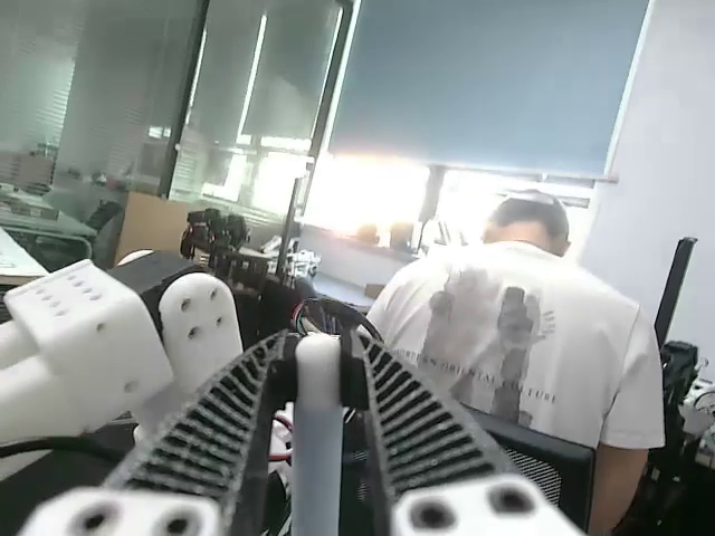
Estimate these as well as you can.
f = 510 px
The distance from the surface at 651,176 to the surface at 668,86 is 0.34 m.
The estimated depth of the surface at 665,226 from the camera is 1.82 m.
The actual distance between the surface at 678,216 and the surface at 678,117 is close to 0.36 m.
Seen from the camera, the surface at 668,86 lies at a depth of 1.86 m.
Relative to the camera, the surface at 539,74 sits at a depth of 2.19 m.
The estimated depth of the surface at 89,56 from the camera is 2.48 m.
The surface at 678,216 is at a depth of 1.80 m.
